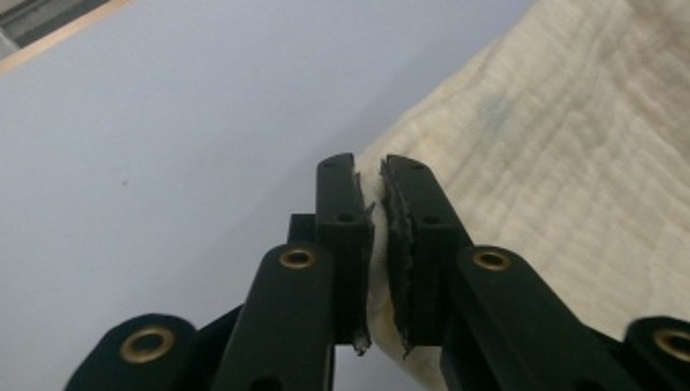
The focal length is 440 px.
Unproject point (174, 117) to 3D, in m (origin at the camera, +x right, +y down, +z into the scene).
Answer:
(-0.099, -0.045, 0.255)

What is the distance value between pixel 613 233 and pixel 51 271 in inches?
10.10

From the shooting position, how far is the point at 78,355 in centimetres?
18.6

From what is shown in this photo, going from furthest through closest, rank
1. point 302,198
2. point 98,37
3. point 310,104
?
1. point 98,37
2. point 310,104
3. point 302,198

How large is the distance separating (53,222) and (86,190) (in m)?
0.02

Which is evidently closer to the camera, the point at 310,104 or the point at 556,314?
the point at 556,314

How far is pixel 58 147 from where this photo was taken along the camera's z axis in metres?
0.24

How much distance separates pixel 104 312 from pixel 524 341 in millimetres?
194

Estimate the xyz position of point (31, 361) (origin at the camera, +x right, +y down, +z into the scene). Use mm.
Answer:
(-134, 71, 185)

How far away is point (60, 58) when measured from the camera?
282mm

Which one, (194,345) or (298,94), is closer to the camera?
(194,345)

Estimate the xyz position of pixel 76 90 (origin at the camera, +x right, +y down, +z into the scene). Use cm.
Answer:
(-16.4, -6.4, 26.7)

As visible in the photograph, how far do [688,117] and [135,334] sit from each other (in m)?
0.26

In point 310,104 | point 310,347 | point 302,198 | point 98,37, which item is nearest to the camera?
point 310,347

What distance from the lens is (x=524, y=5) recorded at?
29.9 centimetres

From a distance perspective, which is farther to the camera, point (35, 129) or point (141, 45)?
point (141, 45)

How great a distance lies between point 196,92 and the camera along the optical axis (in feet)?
0.87

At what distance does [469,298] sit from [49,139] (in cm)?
26.3

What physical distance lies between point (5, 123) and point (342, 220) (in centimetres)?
26.4

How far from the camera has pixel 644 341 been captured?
60 mm

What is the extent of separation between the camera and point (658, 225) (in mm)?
199

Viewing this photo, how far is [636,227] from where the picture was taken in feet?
0.64

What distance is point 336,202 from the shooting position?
0.296 ft
